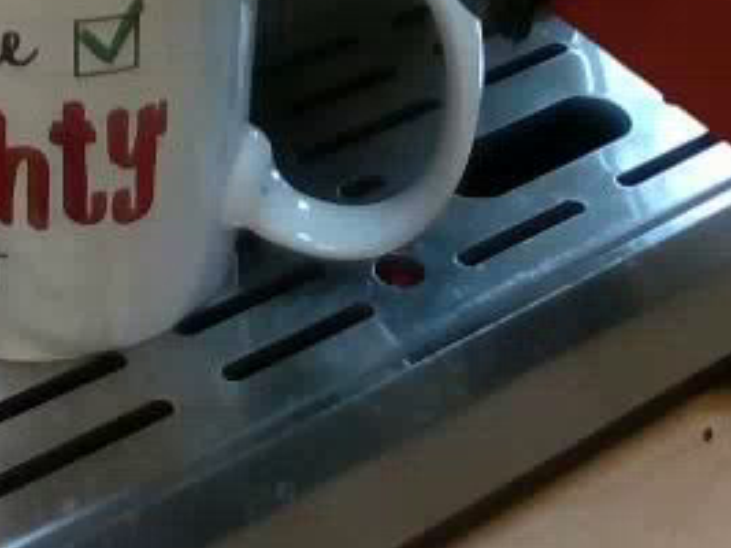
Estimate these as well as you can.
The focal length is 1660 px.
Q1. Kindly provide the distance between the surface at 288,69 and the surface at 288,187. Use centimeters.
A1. 7.5

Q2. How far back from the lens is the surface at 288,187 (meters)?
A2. 0.326

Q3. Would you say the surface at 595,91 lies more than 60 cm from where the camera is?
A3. No

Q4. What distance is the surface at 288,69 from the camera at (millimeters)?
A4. 394

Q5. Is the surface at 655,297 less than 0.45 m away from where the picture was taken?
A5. Yes

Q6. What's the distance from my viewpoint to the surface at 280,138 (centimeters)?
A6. 37.3

